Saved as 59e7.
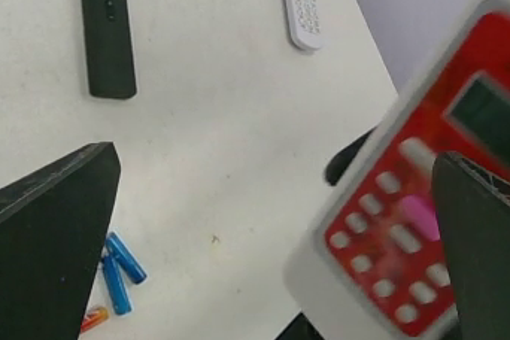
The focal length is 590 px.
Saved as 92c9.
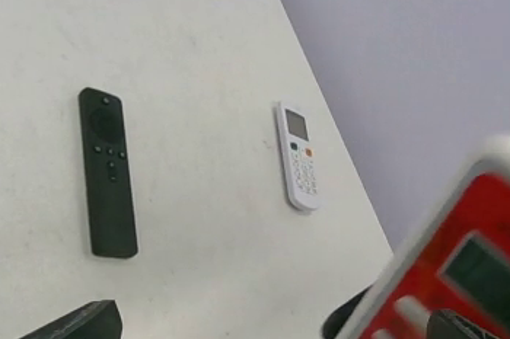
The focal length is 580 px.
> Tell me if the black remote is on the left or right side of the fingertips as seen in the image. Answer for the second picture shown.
left
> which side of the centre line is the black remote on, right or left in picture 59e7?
left
